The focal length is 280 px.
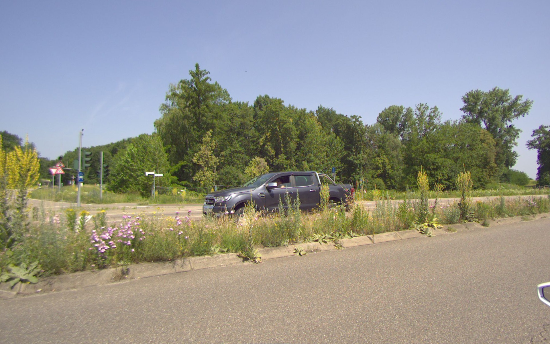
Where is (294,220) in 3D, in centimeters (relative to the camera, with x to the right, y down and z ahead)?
(34, 90, 567)

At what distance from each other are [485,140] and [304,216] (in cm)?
7994

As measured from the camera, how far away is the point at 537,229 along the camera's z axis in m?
8.24

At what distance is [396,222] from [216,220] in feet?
16.0

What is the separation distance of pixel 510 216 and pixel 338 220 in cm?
791

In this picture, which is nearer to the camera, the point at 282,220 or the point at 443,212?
the point at 282,220

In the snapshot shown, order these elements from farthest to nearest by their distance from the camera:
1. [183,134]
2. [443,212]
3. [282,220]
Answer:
[183,134], [443,212], [282,220]

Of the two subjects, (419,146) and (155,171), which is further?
(419,146)

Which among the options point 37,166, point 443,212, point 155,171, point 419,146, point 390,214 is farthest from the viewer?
point 419,146

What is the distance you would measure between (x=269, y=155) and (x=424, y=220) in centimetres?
5726

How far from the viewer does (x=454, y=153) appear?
182ft

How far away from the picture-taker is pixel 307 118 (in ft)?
188

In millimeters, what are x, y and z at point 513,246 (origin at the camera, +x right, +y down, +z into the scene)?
(5202, 1520, 6201)

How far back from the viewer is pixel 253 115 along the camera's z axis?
74.4m

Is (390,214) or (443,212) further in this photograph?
(443,212)

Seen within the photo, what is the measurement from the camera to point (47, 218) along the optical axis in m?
3.87

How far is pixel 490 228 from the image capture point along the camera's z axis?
27.3 ft

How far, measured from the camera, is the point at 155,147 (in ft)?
108

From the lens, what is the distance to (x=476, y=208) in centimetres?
939

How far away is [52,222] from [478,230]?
32.3ft

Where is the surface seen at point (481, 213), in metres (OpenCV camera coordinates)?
(6.97, 1.29, 9.61)

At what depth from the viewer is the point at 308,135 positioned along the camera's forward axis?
188 feet

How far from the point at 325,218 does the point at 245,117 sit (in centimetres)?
5640
